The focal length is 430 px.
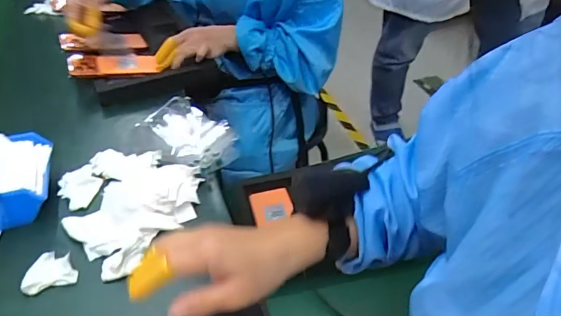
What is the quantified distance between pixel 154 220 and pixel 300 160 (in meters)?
0.68

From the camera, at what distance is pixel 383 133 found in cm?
187.0

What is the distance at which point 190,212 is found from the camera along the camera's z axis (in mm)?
553

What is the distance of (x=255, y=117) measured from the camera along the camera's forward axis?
98.5 cm

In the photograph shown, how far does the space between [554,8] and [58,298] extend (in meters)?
1.59

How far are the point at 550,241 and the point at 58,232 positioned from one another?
0.51 m

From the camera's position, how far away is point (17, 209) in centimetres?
51.2

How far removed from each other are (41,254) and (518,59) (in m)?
0.53

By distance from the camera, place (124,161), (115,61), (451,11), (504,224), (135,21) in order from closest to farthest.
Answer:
(504,224), (124,161), (115,61), (135,21), (451,11)

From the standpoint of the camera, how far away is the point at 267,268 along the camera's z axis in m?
0.37

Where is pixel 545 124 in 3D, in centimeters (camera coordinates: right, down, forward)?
(15.1, -1.9, 25.6)

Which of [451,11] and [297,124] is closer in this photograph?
[297,124]

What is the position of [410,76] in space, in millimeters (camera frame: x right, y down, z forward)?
(628, -392, 2146)

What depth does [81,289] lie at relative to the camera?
1.554 feet

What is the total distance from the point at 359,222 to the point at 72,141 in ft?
1.60

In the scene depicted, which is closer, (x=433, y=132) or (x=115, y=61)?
(x=433, y=132)

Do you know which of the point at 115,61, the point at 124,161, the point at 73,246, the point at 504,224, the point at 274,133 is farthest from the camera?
the point at 274,133

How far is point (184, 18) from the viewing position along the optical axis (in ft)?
3.36

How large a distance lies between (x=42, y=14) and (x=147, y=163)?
69.9 cm

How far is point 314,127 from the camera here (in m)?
1.14

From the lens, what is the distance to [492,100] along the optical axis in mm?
295

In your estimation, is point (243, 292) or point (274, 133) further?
point (274, 133)

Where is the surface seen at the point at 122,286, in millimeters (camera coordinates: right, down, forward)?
(-180, 146, 476)
